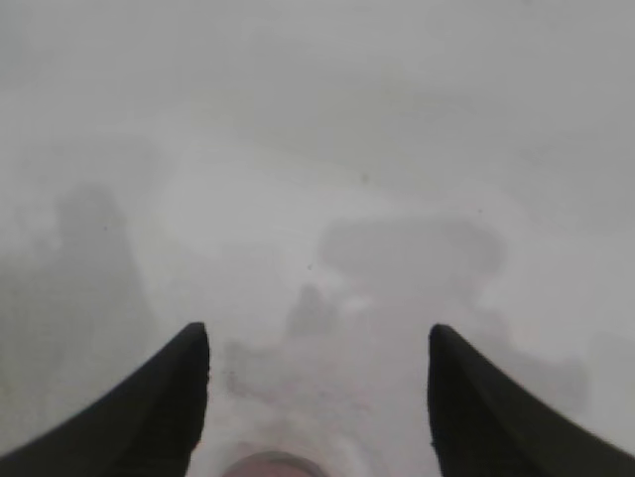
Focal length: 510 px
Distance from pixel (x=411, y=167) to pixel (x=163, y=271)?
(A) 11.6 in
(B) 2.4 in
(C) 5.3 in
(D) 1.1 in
C
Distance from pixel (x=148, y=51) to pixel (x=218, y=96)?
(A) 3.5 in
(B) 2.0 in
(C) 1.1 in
B
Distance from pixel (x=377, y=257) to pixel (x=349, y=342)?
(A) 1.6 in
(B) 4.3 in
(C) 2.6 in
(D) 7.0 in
A
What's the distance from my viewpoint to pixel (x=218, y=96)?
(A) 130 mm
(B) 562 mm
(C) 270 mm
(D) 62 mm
C
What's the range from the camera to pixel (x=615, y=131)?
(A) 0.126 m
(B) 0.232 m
B
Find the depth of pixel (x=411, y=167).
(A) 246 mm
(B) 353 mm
A
